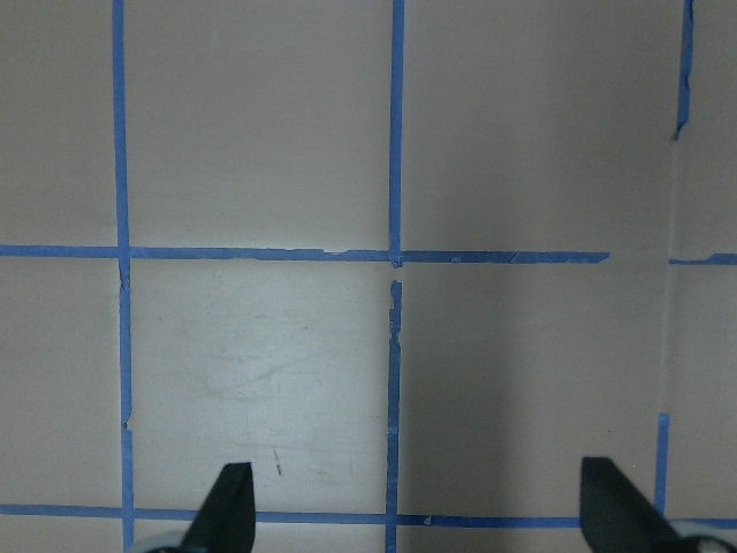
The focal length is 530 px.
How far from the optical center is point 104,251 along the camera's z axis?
474 millimetres

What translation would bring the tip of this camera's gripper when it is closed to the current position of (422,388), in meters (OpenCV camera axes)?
(0.033, 0.041, 0.318)

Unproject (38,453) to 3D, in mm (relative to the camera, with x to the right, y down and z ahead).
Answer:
(-306, 160, 488)

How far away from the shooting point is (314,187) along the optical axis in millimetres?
467

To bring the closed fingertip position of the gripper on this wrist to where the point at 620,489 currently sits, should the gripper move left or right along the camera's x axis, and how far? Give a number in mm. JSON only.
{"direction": "right", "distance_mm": 46}

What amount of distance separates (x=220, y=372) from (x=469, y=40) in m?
0.362

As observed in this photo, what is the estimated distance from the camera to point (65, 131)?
1.530ft

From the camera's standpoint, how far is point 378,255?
0.470 metres

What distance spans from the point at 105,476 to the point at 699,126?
0.613 meters

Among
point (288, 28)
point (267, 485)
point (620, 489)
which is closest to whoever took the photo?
point (620, 489)

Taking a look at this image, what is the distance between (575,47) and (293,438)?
421 mm

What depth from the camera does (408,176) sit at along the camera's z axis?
18.31 inches

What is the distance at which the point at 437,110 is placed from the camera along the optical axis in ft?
1.510

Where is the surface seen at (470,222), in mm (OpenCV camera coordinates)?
(86, -49, 467)

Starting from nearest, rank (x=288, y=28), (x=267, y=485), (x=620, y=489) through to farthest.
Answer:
(x=620, y=489), (x=288, y=28), (x=267, y=485)

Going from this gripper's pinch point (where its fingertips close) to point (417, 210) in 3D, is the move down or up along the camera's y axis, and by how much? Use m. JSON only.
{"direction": "up", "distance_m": 0.117}

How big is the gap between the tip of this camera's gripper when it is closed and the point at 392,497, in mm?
355

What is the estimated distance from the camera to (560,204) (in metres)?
0.465

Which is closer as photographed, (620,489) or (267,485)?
(620,489)

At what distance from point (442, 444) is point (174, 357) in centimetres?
25.4

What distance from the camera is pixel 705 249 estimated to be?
0.466 metres

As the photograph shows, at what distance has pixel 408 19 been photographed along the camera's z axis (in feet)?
1.492

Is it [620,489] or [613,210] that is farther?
[613,210]

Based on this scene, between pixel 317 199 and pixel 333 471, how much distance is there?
0.246m

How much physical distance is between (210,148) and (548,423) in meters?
0.386

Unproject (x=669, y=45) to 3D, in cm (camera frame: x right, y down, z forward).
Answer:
(25.4, -19.9, 45.3)
